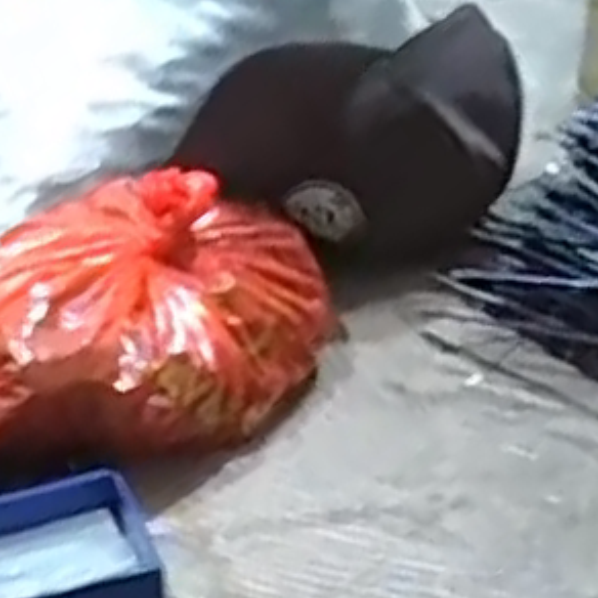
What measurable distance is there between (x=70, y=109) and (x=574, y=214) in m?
0.363

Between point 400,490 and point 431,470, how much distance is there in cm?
3.0

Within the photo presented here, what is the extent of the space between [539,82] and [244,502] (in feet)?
2.954

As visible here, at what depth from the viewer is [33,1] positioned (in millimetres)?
1019

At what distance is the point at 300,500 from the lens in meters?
0.692

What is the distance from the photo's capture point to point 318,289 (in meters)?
0.819

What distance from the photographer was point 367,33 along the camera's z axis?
3.661ft

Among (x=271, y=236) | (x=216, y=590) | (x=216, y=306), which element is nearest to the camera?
(x=216, y=590)

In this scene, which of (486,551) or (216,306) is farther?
(216,306)

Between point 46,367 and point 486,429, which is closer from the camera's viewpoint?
point 46,367

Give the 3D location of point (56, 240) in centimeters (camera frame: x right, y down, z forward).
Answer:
(-14.0, -3.4, 78.0)

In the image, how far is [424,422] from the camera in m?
0.769

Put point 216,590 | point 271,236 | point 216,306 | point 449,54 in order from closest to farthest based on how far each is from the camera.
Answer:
point 216,590, point 216,306, point 271,236, point 449,54

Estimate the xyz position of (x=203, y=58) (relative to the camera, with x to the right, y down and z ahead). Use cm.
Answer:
(-6.7, -16.8, 95.9)

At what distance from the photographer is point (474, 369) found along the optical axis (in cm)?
80.3

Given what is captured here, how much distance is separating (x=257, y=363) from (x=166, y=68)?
30.4cm

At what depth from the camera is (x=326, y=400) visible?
0.785 metres

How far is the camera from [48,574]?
60.3cm

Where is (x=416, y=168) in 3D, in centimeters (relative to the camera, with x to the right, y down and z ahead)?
(7.3, -8.1, 87.0)

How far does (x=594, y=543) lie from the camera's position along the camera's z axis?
0.656m

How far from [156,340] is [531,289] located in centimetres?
25.1

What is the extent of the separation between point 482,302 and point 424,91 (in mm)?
140

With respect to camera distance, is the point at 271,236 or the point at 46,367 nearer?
the point at 46,367
